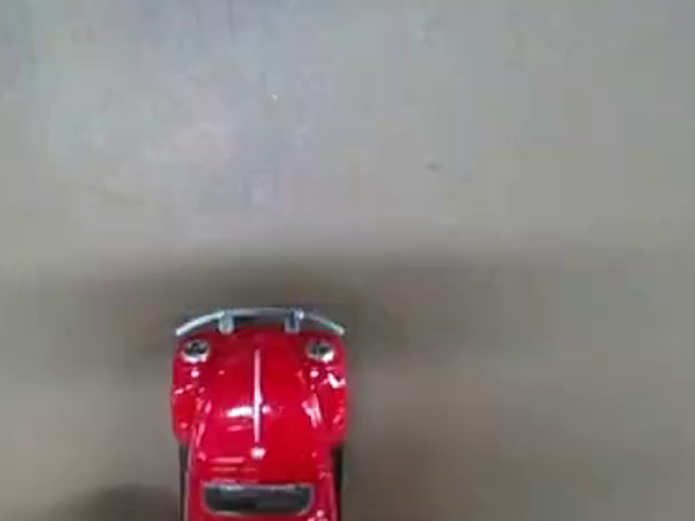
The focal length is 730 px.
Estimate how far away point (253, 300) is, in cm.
19.0
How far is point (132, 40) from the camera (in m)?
0.180
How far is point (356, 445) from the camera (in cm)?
19.6
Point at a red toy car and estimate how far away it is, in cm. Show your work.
Location: (259, 372)
Edges: (182, 512), (340, 512)
Size in the image = 340 - 182 = 158 px
Real size: about 3.6 cm
Depth = focal length * real size / size in the image = 730 * 3.6 / 158 = 16.6 cm
